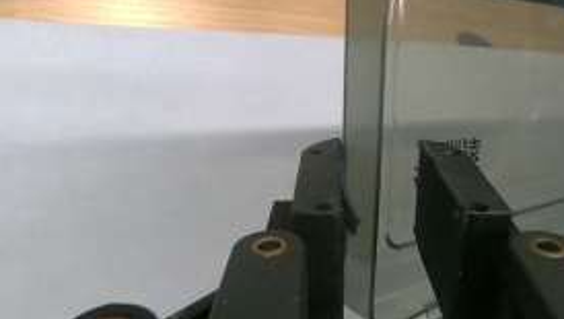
| camera range to the spot at 91,268 | 0.119 meters |
| camera range to the spot at 519,268 | 0.065 meters |
| camera range to the spot at 225,178 | 0.150 meters |
| camera range to the spot at 377,101 | 0.104 meters |
